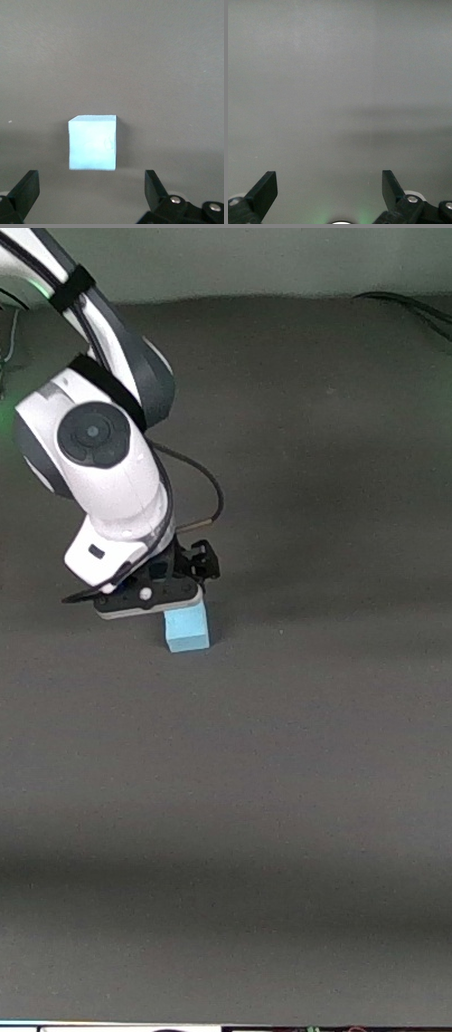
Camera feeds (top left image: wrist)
**What is the depth value of the surface at [193, 73], in cm? Round it.**
27

**How far do you reckon the surface at [222, 125] is from the blue block at pixel [92, 143], in cm? Round it.**
19

**i need the depth for the surface at [69, 85]
I need it in cm. Round it.**
27

**What is the direct line distance between the surface at [193, 73] and the surface at [147, 183], in cm? Round it.**
19

**i need the depth for the blue block at pixel [92, 143]
I need it in cm. Round it.**
22

**which of the surface at [172, 81] and the surface at [147, 183] does the camera see from farther away**
surface at [172, 81]

